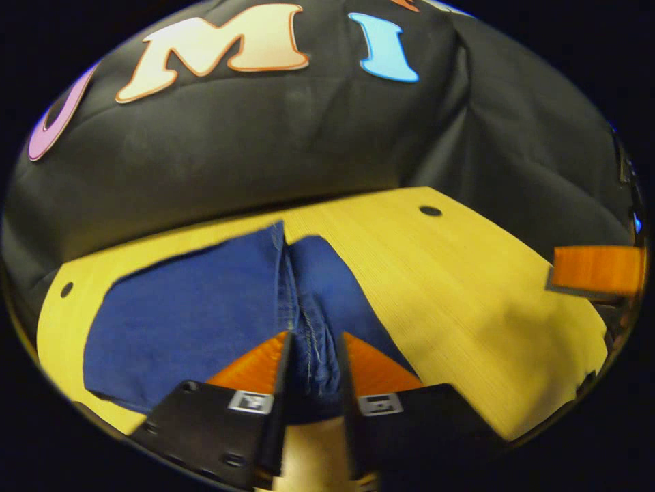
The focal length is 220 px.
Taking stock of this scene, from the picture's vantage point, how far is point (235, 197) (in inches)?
14.08

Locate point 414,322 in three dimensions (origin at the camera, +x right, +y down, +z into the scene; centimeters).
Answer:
(9.3, 9.1, 20.6)

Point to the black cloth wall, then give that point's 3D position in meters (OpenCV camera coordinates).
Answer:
(267, 137), at (-0.095, -0.198, 0.303)

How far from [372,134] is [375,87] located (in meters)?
0.113

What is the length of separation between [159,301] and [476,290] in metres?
0.380

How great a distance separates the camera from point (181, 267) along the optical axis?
21.4cm

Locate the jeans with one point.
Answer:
(193, 320)

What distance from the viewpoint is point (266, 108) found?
0.873 ft

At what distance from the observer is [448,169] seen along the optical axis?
44.1cm

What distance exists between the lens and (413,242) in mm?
325

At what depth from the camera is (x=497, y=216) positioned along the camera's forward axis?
1.487 feet

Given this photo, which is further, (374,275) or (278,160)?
(278,160)

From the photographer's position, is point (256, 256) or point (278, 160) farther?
point (278, 160)

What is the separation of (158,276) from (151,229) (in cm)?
21.0

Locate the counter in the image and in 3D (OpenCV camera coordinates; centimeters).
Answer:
(464, 287), at (18.2, 6.1, 24.3)

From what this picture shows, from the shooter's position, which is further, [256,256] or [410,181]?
[410,181]

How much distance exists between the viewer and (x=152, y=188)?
0.277 m

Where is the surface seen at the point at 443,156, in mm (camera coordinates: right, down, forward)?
(276, -240, 425)

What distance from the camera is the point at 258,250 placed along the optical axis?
0.772 ft

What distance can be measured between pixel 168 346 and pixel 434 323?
0.265 metres
